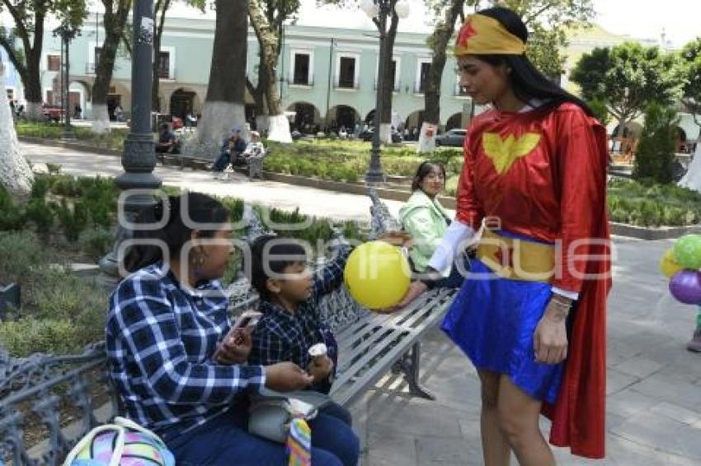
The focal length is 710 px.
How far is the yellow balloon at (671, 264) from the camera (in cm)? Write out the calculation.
Endpoints: (665, 251), (678, 272)
Actual size: about 18.6 cm
Size in pixels = sqrt((678 - 665)^2 + (272 - 251)^2) = 25 px
Depth = focal length * actual size / size in pixels = 710 * 18.6 / 25 = 528.2 cm
